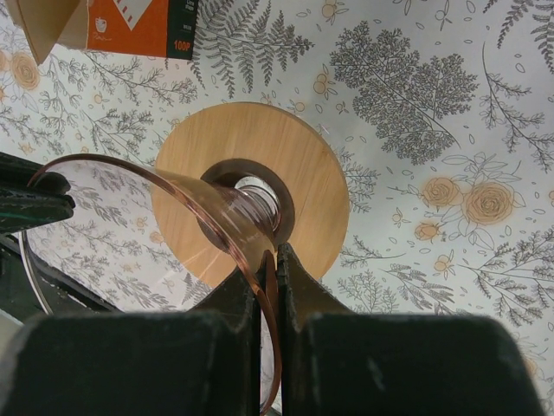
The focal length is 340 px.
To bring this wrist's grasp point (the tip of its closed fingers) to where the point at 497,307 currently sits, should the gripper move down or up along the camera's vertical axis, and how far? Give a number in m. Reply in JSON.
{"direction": "down", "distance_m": 0.077}

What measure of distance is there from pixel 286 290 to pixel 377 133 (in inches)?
9.57

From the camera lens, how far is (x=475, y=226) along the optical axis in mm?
304

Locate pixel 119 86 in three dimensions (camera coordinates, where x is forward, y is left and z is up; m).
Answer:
(0.352, 0.164, 0.128)

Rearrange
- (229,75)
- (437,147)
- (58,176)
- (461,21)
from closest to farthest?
(58,176) → (461,21) → (437,147) → (229,75)

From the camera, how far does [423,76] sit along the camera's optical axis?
0.275 m

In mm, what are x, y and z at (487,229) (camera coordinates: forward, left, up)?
(302, -190, -18)

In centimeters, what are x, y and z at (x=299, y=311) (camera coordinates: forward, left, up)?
(7.6, -0.5, -2.3)

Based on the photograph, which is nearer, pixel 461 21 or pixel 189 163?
pixel 189 163

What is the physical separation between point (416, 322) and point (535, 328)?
38.4 centimetres

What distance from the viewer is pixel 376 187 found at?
31.6 cm

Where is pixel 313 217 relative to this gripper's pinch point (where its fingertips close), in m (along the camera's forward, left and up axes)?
(0.036, -0.023, 0.013)

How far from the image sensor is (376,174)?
0.312 metres

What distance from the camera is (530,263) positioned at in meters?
0.302

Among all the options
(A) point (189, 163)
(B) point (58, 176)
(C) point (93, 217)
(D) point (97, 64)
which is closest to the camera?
(B) point (58, 176)

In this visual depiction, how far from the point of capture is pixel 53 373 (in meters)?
0.030

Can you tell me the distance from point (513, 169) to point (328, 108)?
0.163 metres

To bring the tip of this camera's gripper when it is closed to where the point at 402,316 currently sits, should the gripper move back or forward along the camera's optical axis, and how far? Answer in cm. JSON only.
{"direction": "back", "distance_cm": 11.6}

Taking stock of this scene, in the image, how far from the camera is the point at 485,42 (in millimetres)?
256

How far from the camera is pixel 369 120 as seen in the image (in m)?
0.298

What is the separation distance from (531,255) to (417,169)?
0.127 meters

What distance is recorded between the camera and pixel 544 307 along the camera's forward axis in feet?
1.021

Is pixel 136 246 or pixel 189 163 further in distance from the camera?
pixel 189 163

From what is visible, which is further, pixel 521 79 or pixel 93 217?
pixel 521 79

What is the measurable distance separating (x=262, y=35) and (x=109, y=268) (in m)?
0.236

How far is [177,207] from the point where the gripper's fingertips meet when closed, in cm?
5.3

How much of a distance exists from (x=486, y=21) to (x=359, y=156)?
0.447 feet
